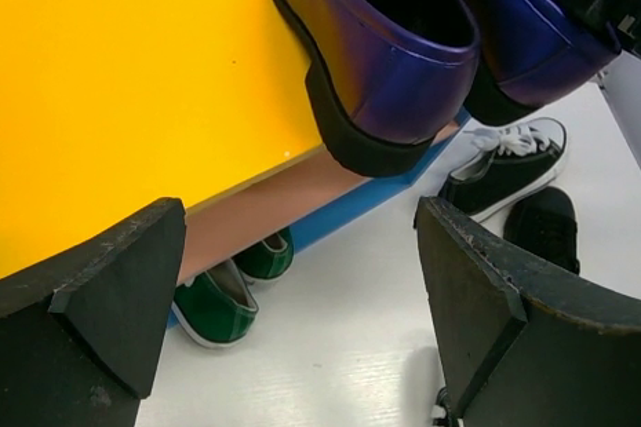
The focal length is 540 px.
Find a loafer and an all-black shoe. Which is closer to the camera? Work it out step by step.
Loafer: pixel (389, 33), depth: about 29.1 cm
All-black shoe: pixel (542, 223), depth: about 67.6 cm
Depths: 29.1 < 67.6
Answer: loafer
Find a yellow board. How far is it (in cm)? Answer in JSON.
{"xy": [48, 105], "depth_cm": 31.2}
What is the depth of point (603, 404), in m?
0.057
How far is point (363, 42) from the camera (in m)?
0.306
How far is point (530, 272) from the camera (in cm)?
9.0
